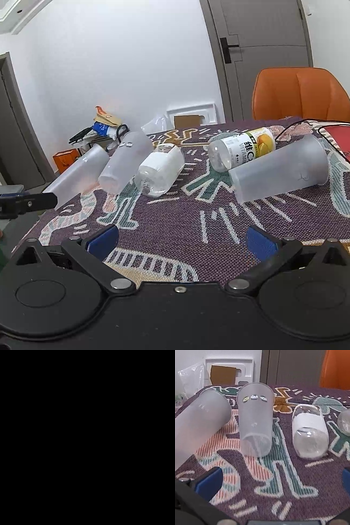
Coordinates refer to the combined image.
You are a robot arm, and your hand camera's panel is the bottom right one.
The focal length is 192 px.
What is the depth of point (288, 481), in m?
0.298
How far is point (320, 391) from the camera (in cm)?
64.8
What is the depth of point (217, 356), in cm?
164.4
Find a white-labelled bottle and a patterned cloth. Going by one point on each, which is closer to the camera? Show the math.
White-labelled bottle: pixel (309, 431), depth ~ 32.6 cm
Patterned cloth: pixel (285, 483), depth ~ 29.4 cm
Depths: 29.4 < 32.6
Closer to the camera: patterned cloth
